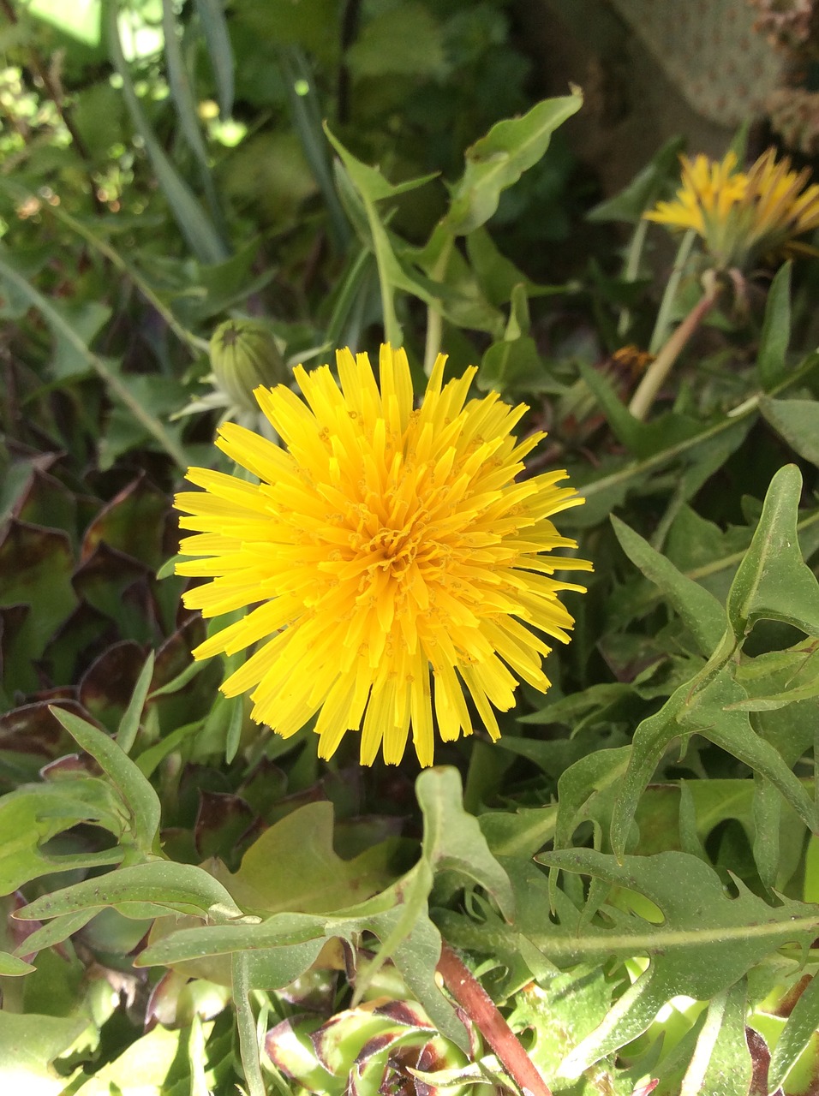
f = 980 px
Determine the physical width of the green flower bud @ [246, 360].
0.9 centimetres
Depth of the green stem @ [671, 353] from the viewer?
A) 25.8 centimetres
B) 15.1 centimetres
B
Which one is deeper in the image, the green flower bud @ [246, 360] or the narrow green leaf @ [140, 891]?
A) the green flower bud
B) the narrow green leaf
A
